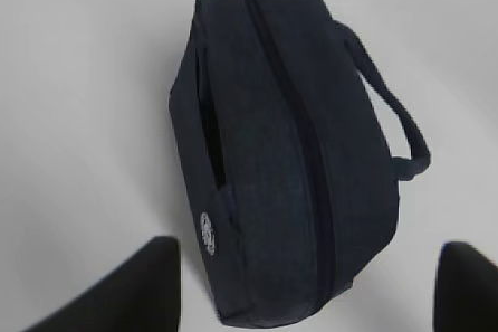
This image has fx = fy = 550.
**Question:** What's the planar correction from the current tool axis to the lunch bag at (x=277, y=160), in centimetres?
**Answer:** left 1.6, then down 5.8

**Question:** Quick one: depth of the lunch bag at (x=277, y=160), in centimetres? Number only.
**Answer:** 31.3

